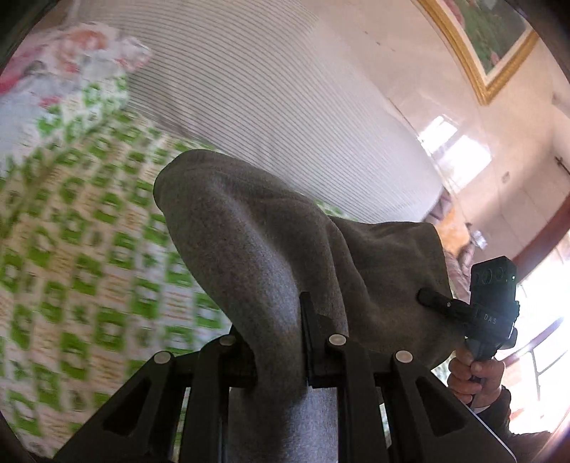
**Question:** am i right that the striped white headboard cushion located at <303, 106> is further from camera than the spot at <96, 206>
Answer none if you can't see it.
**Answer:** Yes.

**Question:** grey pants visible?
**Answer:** Yes.

